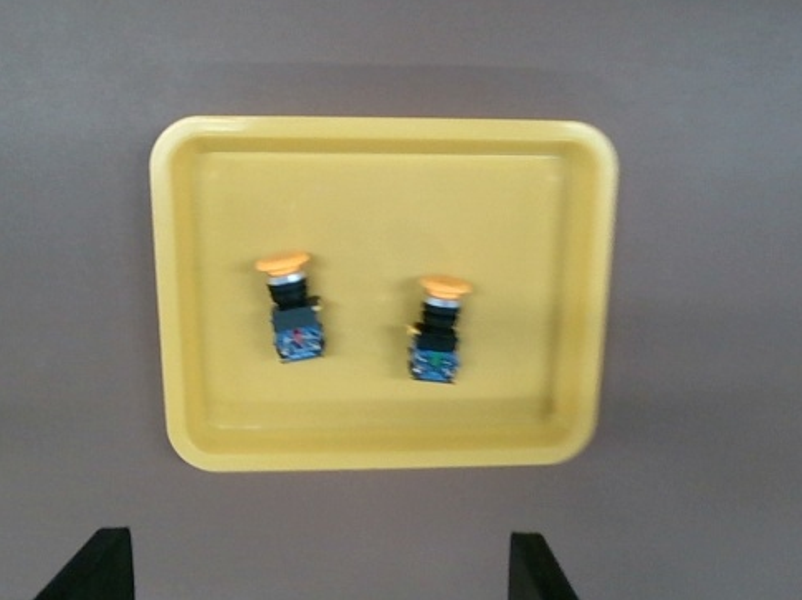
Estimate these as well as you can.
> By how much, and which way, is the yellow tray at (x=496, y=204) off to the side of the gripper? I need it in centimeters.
Approximately 11.0 centimetres to the right.
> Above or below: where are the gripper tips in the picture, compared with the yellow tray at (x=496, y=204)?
In the picture, the gripper tips are below the yellow tray at (x=496, y=204).
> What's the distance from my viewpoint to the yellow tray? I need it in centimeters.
Roughly 49.0 centimetres.
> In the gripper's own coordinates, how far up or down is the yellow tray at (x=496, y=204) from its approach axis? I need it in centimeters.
It's 10.6 centimetres up in the gripper's frame.
